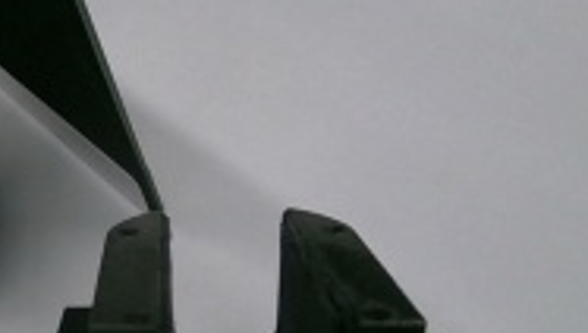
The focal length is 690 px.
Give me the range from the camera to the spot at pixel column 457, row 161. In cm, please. 27.2
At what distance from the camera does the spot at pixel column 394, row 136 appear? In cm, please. 27.5
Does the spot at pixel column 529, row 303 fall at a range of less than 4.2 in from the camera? no
